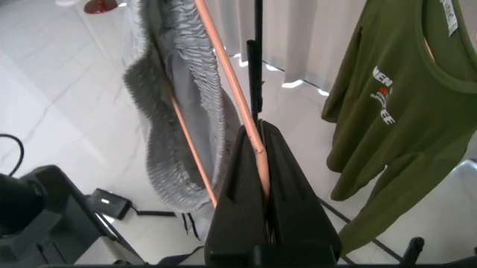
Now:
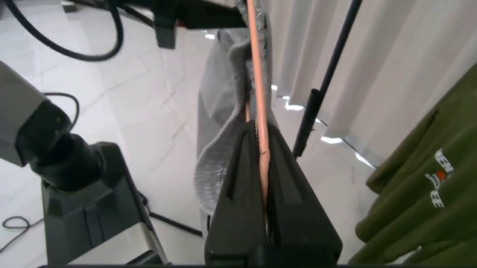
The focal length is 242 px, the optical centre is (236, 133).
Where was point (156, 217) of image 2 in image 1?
[144, 213]
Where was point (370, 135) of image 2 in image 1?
[326, 69]
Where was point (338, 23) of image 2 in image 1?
out of view
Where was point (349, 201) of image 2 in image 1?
[322, 137]
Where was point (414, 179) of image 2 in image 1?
[362, 101]
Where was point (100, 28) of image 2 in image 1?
[16, 37]
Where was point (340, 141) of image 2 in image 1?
[301, 82]
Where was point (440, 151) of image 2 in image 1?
[376, 68]
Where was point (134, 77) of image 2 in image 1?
[74, 81]
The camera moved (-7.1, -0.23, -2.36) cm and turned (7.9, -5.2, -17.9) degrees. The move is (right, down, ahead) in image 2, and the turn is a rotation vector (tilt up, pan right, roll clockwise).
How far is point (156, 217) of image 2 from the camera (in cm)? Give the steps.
Match in image 1: (144, 213)
Lens distortion: small
Corrected for the turn = (144, 213) rotated by (-7.9, 5.2, 17.9) degrees = (139, 218)
Parallax in x = 139 − 156 = -17 px
Pixels from centre = 139 − 236 = -97 px
Depth = (focal length × move right − pixels from centre × move ahead) / parallax = (242 × (-7.1) − (-97) × (-2.36)) / (-17) = (-1718.2 − 228.92) / (-17) = -1947.12 / (-17) = 114.5 cm
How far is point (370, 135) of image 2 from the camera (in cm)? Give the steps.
Match in image 1: (326, 69)
Lens distortion: small
Corrected for the turn = (326, 69) rotated by (-7.9, 5.2, 17.9) degrees = (360, 136)
Parallax in x = 360 − 370 = -10 px
Pixels from centre = 360 − 236 = 124 px
Depth = (focal length × move right − pixels from centre × move ahead) / parallax = (242 × (-7.1) − 124 × (-2.36)) / (-10) = (-1718.2 − (-292.64)) / (-10) = -1425.56 / (-10) = 142.6 cm
